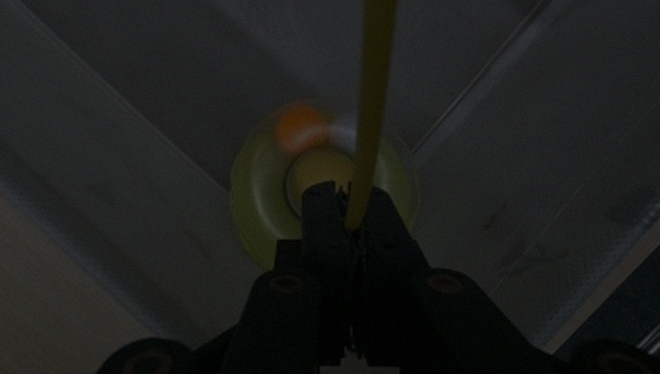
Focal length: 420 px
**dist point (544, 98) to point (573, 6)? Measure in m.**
0.112 m

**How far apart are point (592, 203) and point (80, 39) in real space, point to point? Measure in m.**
0.298 m

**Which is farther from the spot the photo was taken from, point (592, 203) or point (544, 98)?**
point (544, 98)

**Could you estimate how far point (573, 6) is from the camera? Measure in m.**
0.266 m

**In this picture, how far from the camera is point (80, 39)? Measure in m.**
0.269 m

